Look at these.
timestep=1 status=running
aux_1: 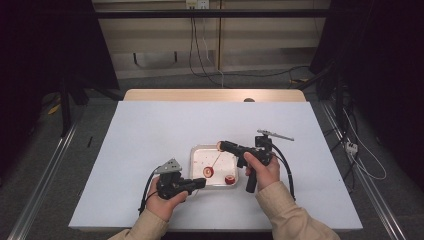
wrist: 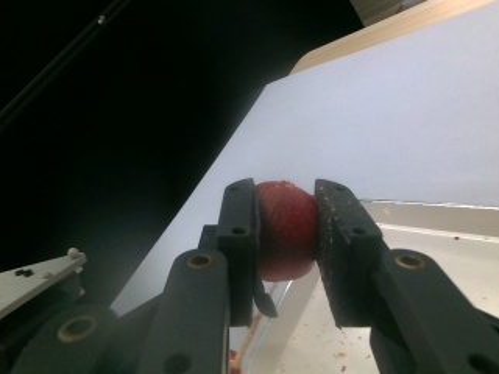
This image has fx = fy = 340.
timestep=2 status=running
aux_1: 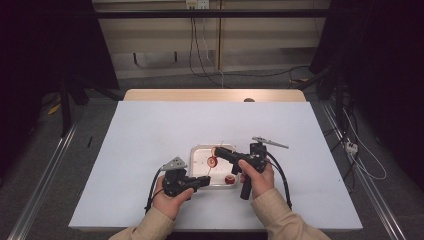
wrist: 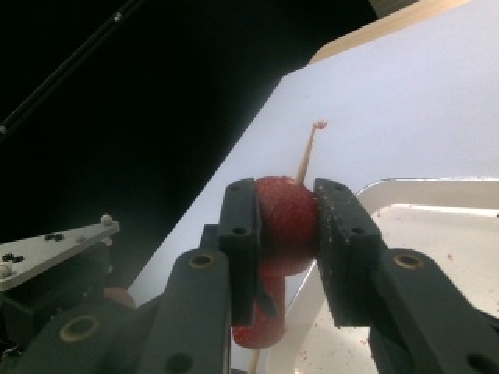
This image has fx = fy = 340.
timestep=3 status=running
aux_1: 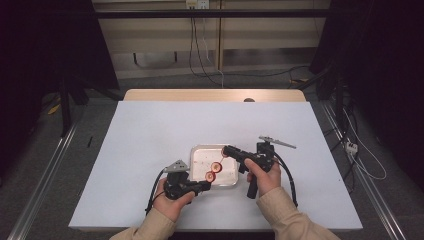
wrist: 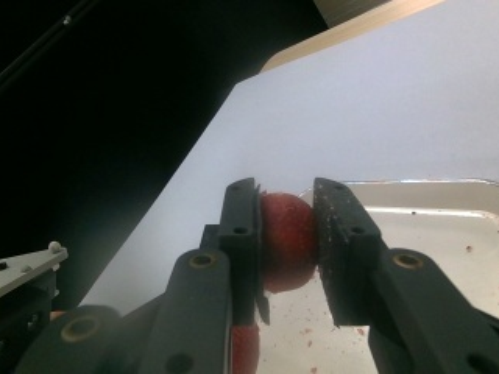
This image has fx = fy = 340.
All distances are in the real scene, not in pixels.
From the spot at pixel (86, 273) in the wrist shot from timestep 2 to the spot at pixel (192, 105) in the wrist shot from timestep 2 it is 971 mm.
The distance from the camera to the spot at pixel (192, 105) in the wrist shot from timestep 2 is 1084 mm.
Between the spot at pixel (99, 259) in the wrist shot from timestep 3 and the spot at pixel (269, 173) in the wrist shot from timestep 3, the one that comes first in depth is the spot at pixel (269, 173) in the wrist shot from timestep 3.
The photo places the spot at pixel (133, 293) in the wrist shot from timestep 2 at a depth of 459 mm.
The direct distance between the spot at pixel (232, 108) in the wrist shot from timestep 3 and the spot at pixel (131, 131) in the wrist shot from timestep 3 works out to 623 mm.
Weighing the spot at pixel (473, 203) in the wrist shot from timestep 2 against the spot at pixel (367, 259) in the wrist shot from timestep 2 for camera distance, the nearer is the spot at pixel (367, 259) in the wrist shot from timestep 2.
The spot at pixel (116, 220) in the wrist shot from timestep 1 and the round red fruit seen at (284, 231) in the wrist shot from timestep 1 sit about 1013 mm from each other.
